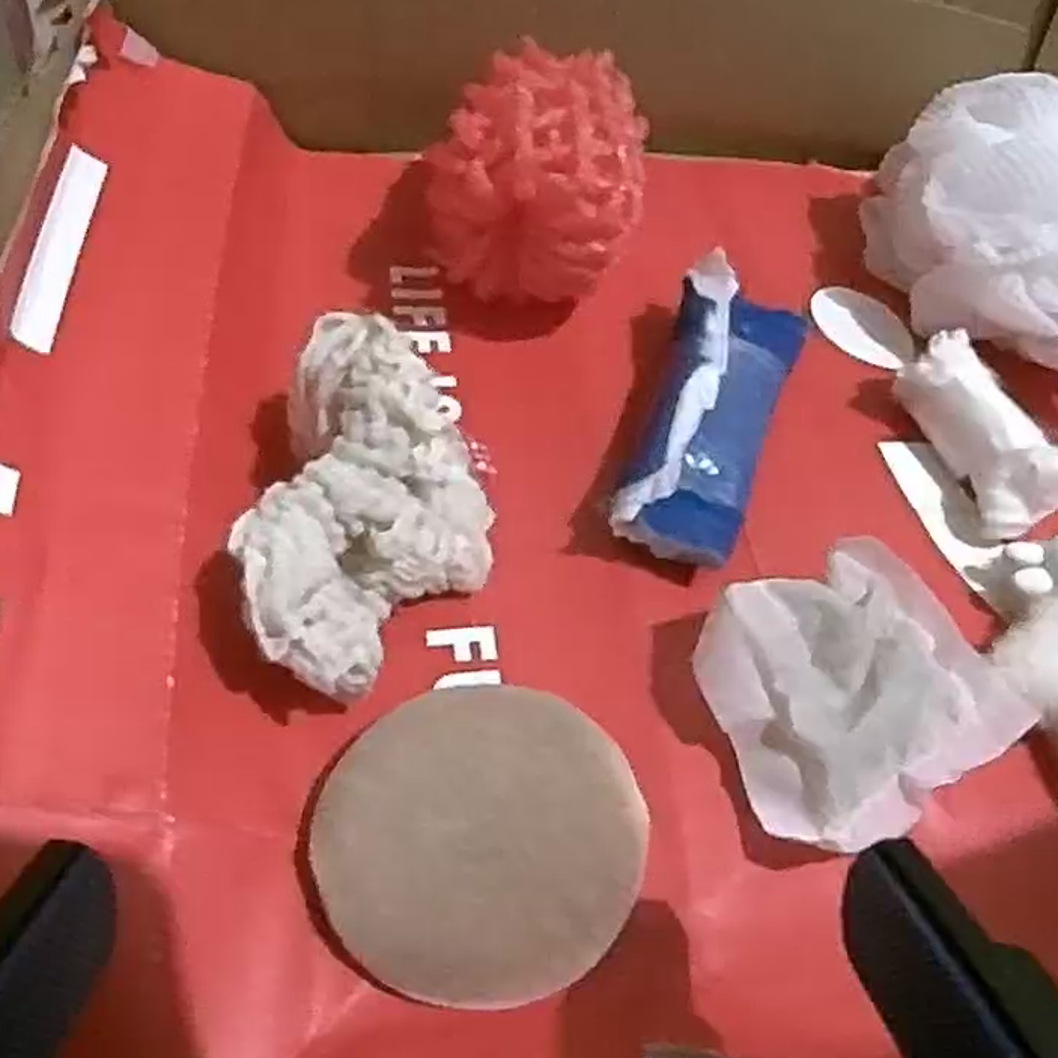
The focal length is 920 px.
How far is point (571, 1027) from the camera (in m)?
0.129
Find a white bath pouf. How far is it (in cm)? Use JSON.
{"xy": [1024, 223], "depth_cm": 18.5}
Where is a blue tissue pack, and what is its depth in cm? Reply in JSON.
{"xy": [706, 428], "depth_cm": 17.6}
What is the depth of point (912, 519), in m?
0.189
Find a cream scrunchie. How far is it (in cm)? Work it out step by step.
Position in the image: (355, 509)
Opposite edges: (307, 685), (430, 370)
Span in pixels = √((430 − 307)² + (685 − 370)²) = 338 px
Physical span ≈ 5.4 cm
Distance from the camera = focal length × physical span / span in pixels = 920 × 5.4 / 338 = 14.7 cm
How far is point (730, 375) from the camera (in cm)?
18.3
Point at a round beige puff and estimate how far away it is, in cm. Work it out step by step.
Position in the image: (482, 864)
Opposite edges: (353, 743), (606, 954)
Span in pixels = √((606 − 353)² + (954 − 743)²) = 329 px
Physical span ≈ 5.3 cm
Distance from the camera = focal length × physical span / span in pixels = 920 × 5.3 / 329 = 14.8 cm
